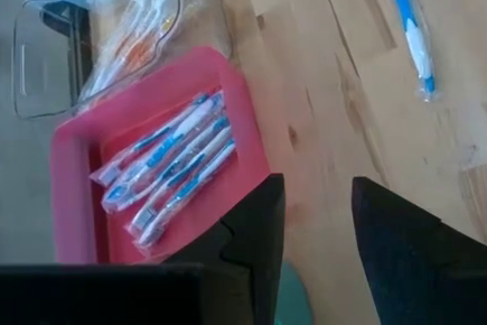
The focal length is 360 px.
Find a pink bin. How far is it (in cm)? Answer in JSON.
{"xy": [94, 241], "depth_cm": 43.4}
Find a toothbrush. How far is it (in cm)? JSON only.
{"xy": [414, 35], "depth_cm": 33.3}
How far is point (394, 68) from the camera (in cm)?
34.3
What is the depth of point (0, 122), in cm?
213.6
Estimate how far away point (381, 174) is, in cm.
32.9
